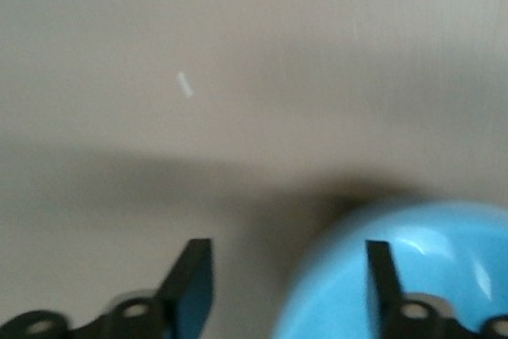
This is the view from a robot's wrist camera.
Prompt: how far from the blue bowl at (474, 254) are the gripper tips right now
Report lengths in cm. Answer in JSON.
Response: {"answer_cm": 10.2}

